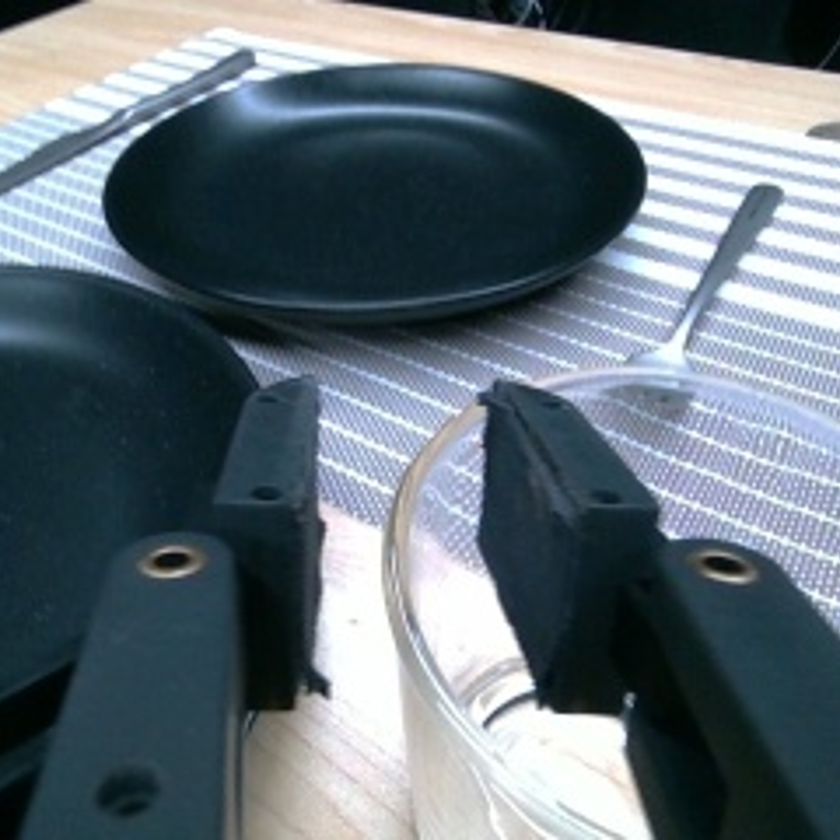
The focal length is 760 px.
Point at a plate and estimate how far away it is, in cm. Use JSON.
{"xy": [383, 194], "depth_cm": 31.9}
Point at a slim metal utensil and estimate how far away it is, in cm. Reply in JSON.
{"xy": [754, 211], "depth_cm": 30.1}
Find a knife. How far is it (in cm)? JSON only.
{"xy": [68, 148], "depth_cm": 38.9}
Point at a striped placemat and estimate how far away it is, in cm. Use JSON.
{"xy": [824, 327], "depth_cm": 25.3}
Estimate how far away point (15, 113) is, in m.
0.434
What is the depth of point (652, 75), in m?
0.423
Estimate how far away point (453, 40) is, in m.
0.483
